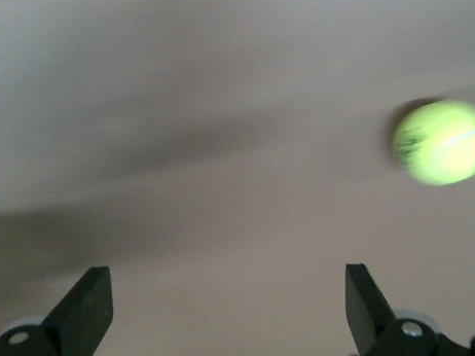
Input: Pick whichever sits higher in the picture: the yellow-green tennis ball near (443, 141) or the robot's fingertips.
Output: the yellow-green tennis ball near (443, 141)
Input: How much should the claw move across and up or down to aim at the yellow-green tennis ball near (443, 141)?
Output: 15.7 centimeters to the right / 3.2 centimeters up
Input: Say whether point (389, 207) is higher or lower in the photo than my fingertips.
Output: higher
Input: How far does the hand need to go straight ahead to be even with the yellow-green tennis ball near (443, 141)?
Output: 14.4 centimeters
